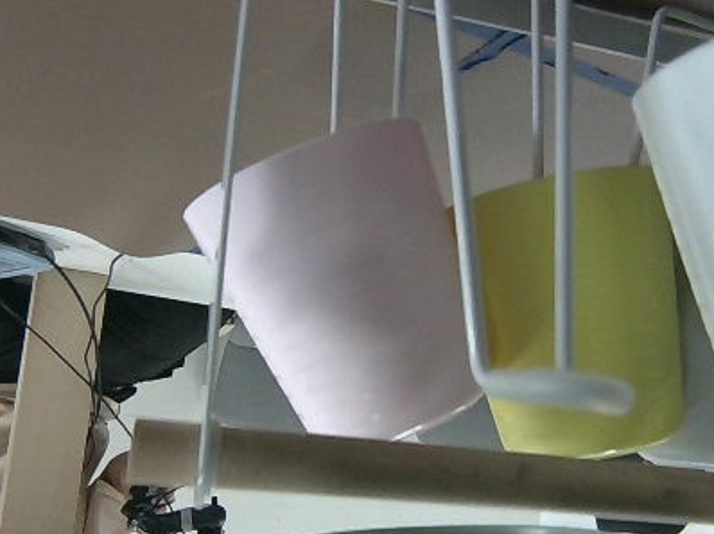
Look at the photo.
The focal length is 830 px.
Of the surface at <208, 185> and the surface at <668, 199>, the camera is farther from the surface at <208, 185>.
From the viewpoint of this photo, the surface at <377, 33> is 328 millimetres away.
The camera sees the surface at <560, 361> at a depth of 160 millimetres.
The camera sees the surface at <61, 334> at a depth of 1205 millimetres.
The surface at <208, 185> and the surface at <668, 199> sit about 373 millimetres from each other.
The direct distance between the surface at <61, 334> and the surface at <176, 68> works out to 919 millimetres.
